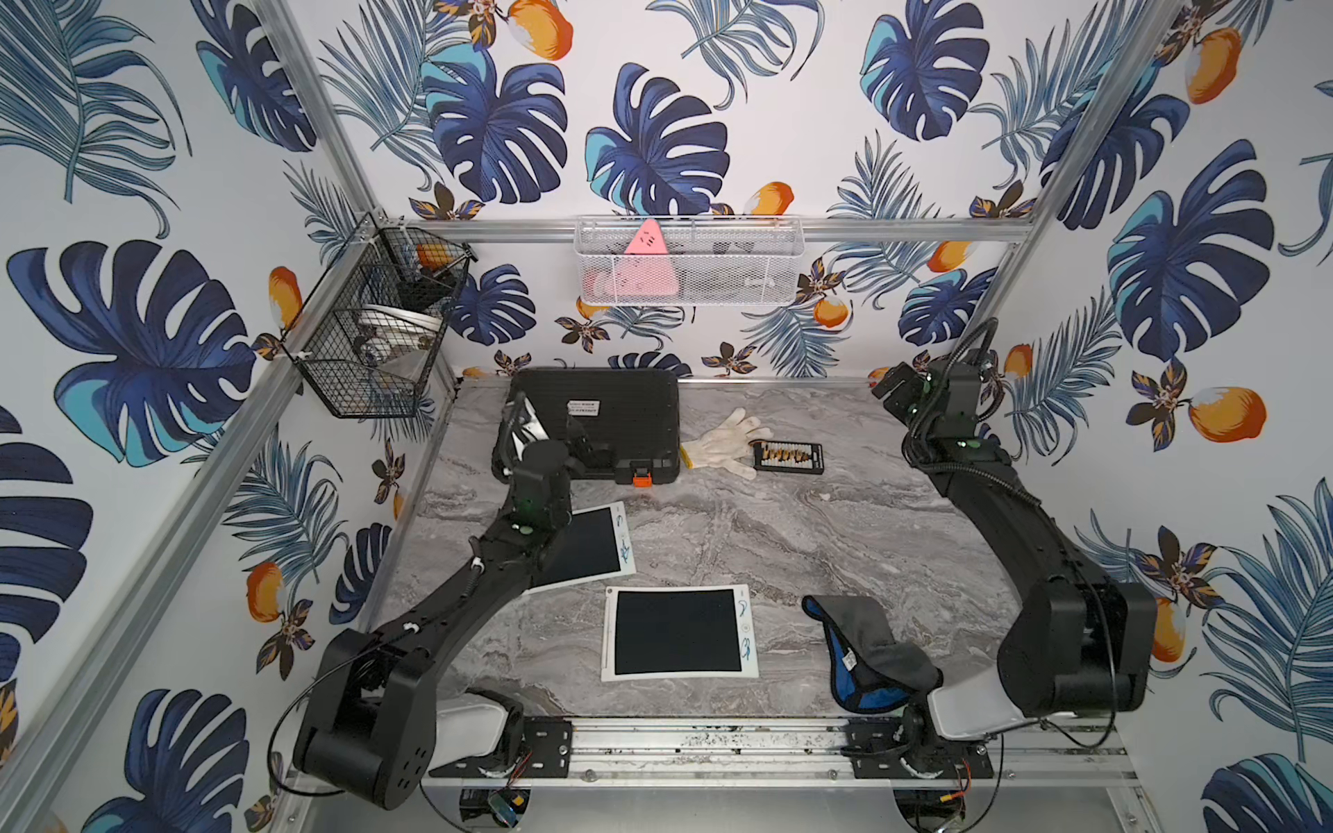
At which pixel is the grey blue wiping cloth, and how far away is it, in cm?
(871, 670), 81.3 cm
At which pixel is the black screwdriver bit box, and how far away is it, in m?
(808, 458), 1.084 m
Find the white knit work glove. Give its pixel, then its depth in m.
(728, 445), 1.121 m
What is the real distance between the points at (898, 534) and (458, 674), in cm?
81.8
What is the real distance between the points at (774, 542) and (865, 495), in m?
0.225
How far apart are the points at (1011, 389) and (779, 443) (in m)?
0.465
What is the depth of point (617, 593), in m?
0.909
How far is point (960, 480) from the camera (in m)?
0.592
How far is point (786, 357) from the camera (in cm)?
124.1
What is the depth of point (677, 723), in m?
0.790
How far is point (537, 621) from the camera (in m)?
0.885
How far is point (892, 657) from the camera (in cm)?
81.9
